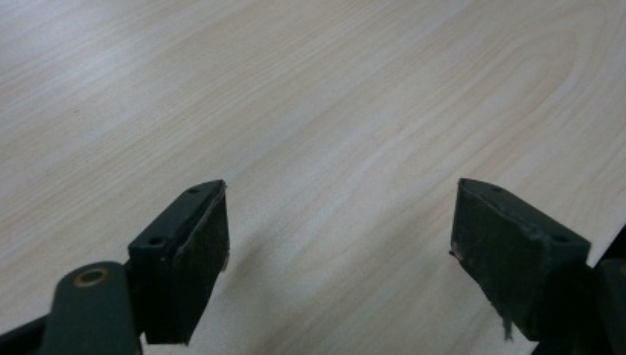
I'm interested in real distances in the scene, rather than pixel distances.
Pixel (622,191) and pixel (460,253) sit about 7cm from each other.
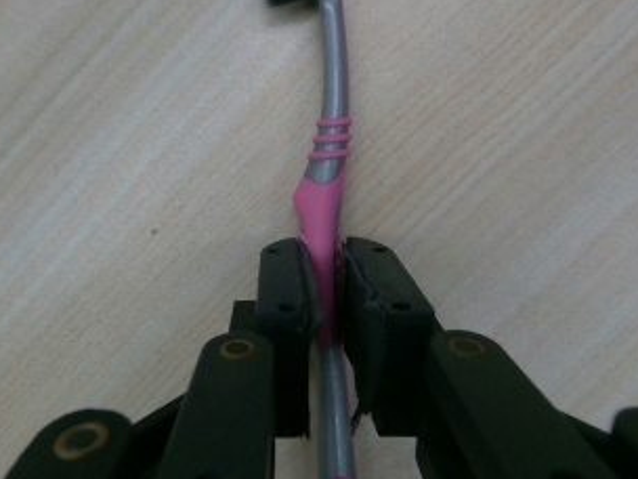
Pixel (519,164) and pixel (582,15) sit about 4cm from each other.
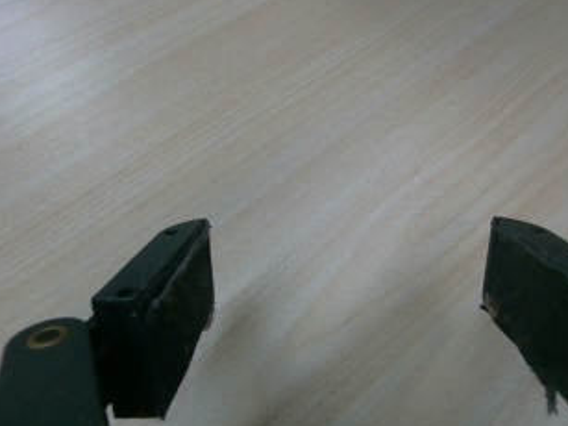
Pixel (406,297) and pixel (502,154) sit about 7cm from each other.
